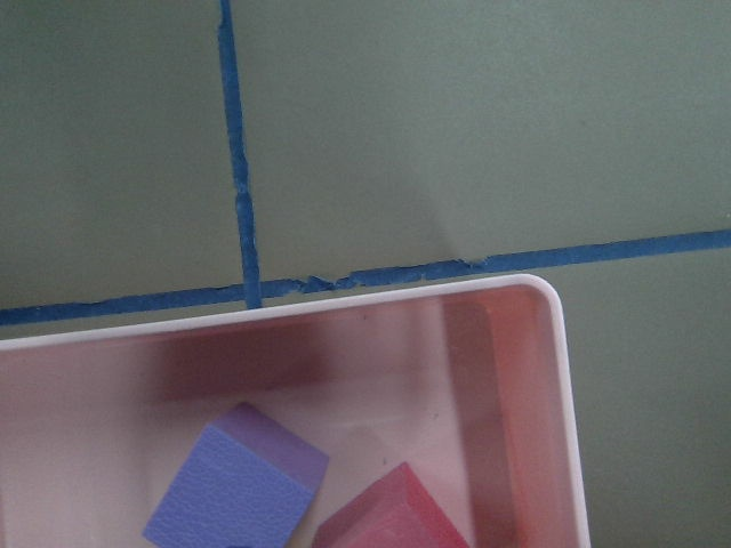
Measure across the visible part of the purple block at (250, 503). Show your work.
True size ≈ 6.0 cm
Edges: (184, 464), (293, 529)
Size in pixels = √((293 - 184)² + (529 - 464)²) = 127 px
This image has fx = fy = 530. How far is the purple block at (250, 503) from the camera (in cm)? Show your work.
Depth = focal length · true size / size in pixels = 530 · 6.0 / 127 = 25.0 cm
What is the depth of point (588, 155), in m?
0.308
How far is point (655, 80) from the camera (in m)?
0.307
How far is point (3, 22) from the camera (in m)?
0.333
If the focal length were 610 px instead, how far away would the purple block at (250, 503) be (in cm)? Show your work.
Depth = focal length · true size / size in pixels = 610 · 6.0 / 127 = 28.8 cm
